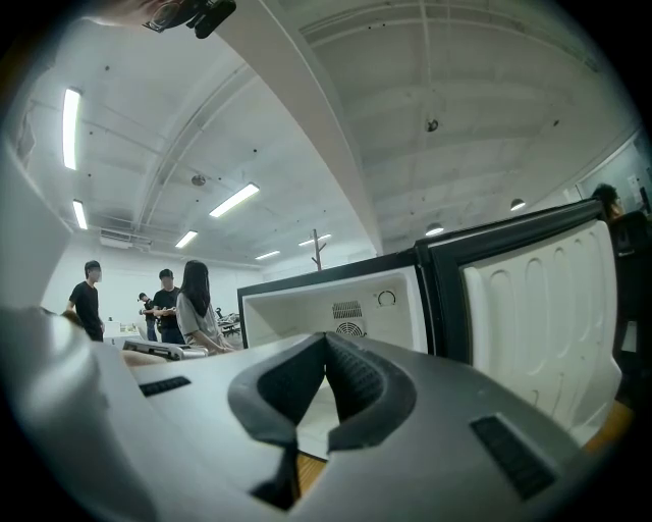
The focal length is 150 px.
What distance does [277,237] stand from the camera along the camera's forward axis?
5.48 metres

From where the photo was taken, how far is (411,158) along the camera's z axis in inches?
103.93

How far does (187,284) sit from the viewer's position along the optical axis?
3.130ft

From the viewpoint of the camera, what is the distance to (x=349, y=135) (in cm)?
210.7

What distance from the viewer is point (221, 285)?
492.7 centimetres

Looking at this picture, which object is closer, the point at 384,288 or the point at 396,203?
the point at 384,288

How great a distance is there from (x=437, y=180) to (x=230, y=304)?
759.9 cm

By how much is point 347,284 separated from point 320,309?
0.875 ft

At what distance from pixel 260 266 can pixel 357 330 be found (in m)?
6.31

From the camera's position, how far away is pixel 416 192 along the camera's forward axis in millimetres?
3666

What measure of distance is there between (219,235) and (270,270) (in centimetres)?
233.0

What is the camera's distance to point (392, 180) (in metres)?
3.29

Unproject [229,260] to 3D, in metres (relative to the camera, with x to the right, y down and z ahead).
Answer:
(-3.547, 0.090, 5.100)

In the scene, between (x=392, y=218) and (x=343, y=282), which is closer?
(x=343, y=282)

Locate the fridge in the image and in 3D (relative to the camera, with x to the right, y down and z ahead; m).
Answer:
[335,305], at (0.027, 0.142, 0.448)

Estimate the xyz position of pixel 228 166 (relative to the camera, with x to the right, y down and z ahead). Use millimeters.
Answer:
(-1766, -1651, 2264)

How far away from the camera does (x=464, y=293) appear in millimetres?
123

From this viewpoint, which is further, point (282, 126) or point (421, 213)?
point (421, 213)
